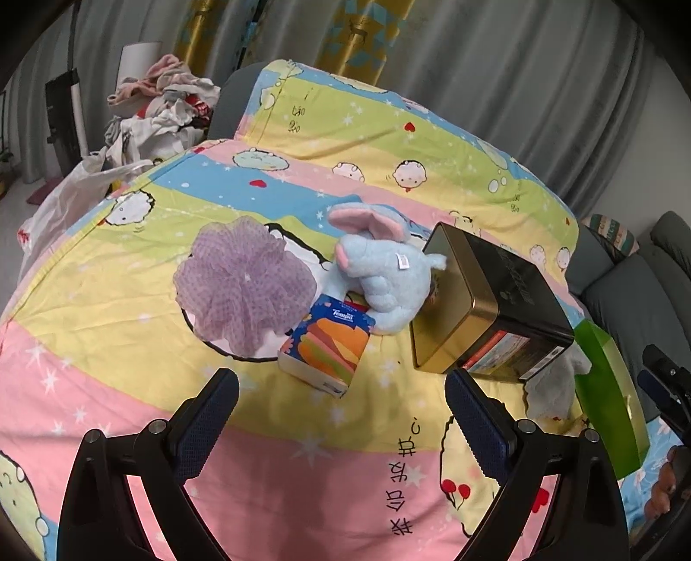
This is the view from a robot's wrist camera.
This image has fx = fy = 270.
1. Estimate how far from the lens point <351, 442> is.
Approximately 165 mm.
2. How far away does the patterned quilt at <130, 311> sit from the point where this was shot?
160 mm.
3. From where this photo was taken, how far away is the black tin at <497, 302>?
About 175 mm.
4. Check the photo: how much farther is point <253, 127> than point <463, 502>?
311 mm farther.
